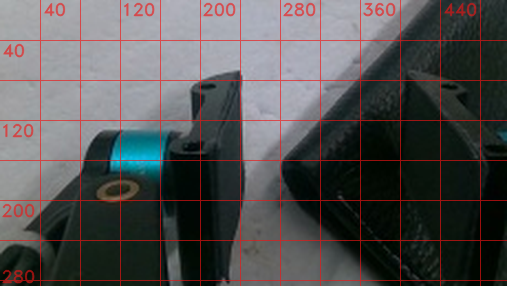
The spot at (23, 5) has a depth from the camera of 106mm.
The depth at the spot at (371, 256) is 96mm.
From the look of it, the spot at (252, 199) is 109mm from the camera.
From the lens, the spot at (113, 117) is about 105mm away.
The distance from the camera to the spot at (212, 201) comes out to 72mm.
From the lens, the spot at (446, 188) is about 81mm away.
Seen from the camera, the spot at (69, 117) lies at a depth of 102mm.
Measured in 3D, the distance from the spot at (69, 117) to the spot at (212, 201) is 46mm.
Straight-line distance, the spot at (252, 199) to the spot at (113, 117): 35mm.
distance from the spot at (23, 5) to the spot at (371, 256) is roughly 92mm
